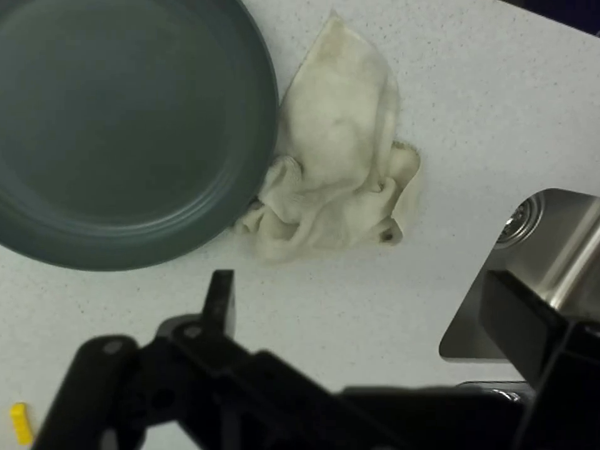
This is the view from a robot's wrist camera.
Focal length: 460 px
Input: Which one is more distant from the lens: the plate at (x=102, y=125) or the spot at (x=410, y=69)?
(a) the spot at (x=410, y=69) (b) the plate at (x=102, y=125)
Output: a
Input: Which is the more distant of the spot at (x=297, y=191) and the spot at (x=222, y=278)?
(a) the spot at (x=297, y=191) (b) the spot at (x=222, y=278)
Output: a
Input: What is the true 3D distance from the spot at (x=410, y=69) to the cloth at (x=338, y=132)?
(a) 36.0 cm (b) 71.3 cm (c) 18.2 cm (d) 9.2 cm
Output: d
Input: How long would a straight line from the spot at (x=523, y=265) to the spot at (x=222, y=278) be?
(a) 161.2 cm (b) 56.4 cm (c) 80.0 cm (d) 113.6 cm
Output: b
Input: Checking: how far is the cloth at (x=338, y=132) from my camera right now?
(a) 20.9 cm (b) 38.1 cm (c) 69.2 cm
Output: b
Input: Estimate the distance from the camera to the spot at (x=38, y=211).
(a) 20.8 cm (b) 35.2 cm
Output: b
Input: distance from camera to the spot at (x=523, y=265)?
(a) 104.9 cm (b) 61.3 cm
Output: b
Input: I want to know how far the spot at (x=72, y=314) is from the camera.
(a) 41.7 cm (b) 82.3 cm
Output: a
